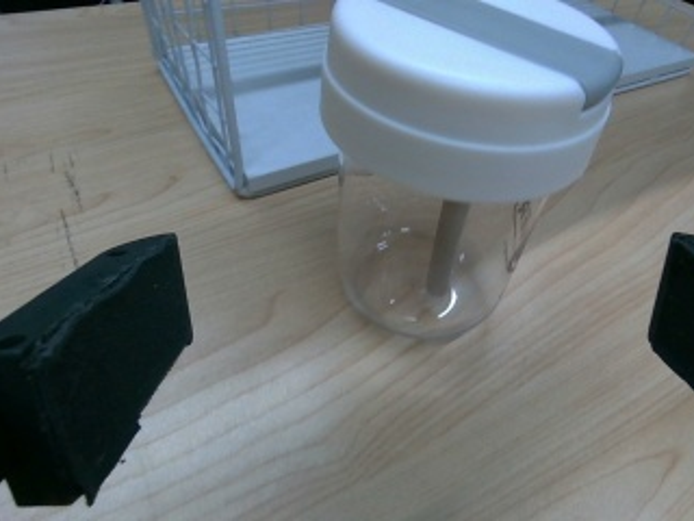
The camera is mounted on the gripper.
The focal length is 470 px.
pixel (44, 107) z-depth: 11.5 inches
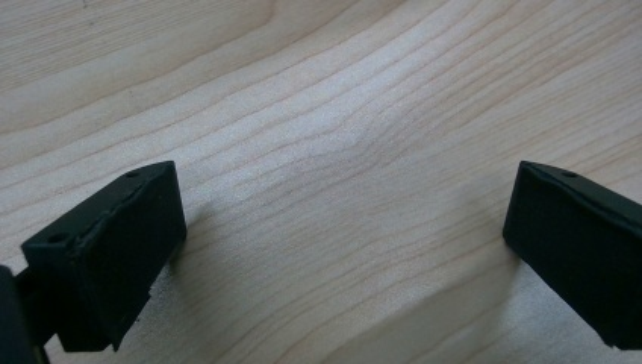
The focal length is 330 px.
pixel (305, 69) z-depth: 4.8 inches
